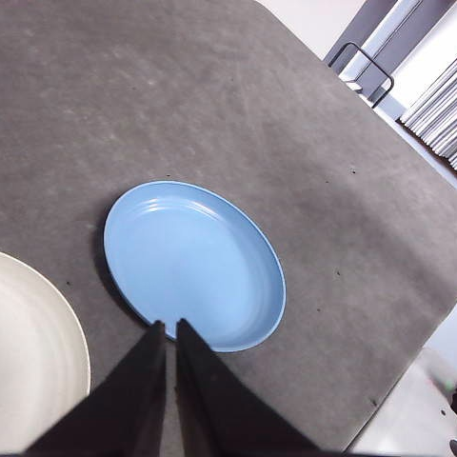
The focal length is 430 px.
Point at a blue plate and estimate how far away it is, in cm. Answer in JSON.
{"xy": [187, 256], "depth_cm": 44.9}
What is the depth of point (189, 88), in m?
0.680
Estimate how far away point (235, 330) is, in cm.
41.4
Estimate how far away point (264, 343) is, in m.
0.432
